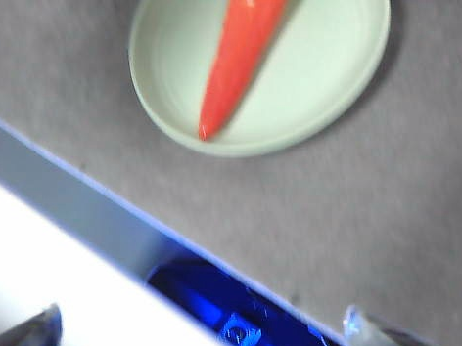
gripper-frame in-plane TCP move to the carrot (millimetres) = right 35, up 102
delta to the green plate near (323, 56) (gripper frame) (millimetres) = right 90, up 76, forward 248
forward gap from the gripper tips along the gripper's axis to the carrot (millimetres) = 259
